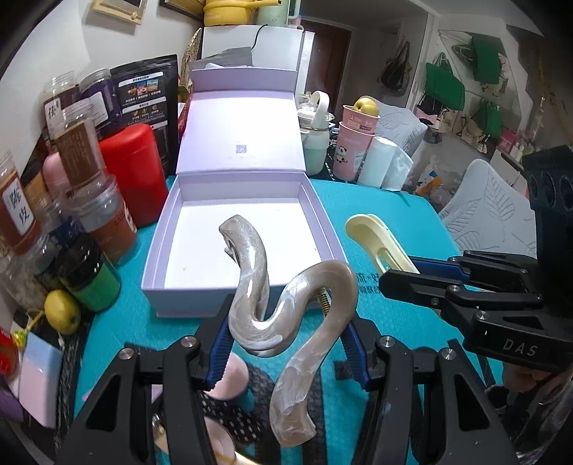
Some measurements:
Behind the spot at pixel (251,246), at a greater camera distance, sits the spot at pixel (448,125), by 51.9 inches.
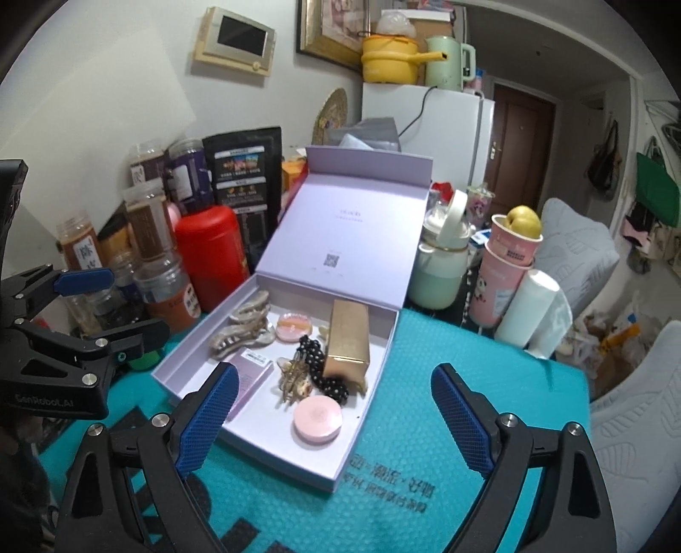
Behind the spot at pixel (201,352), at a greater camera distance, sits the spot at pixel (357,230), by 3.1 inches.
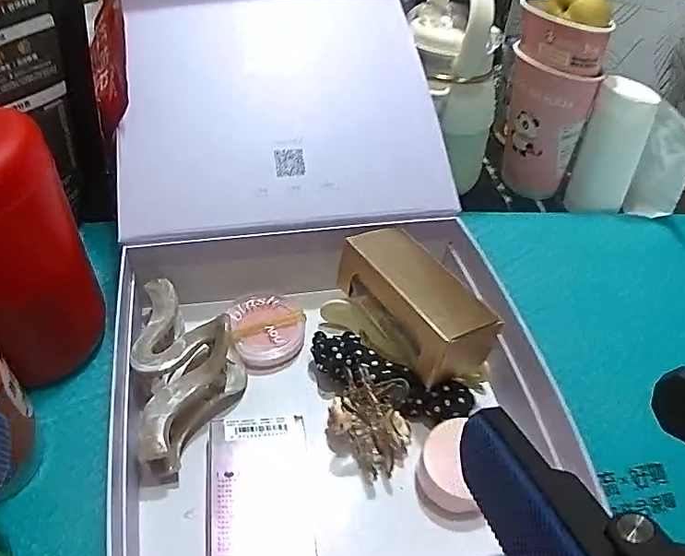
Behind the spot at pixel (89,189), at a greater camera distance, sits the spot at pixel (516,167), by 4.4 inches.
